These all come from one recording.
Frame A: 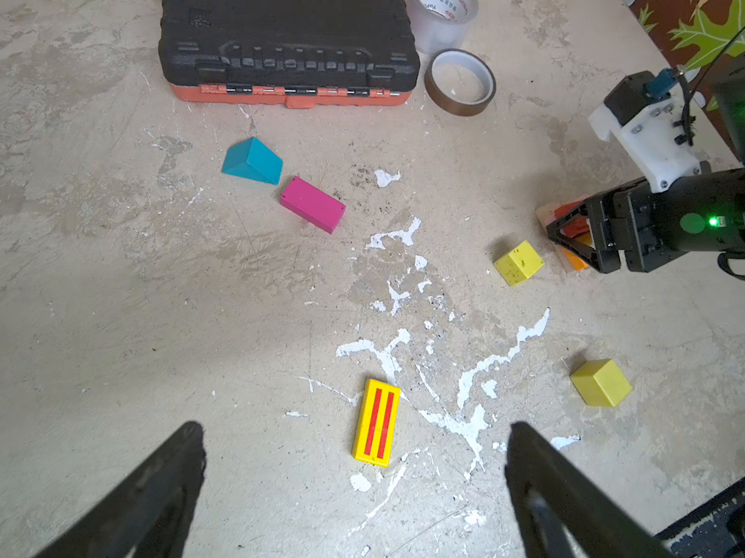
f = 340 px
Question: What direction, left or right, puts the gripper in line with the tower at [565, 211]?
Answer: right

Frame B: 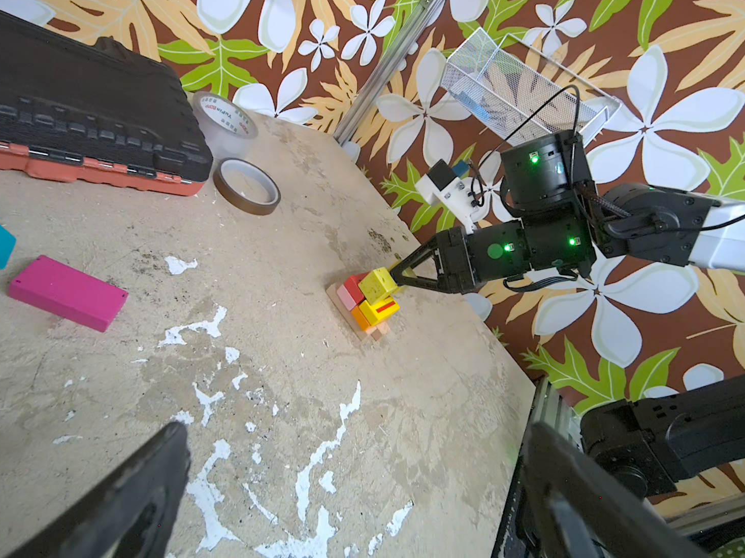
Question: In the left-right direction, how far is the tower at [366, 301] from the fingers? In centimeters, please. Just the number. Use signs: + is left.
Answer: -1.6

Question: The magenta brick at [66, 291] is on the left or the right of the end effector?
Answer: left

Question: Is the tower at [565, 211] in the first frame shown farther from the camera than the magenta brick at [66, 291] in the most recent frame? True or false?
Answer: true

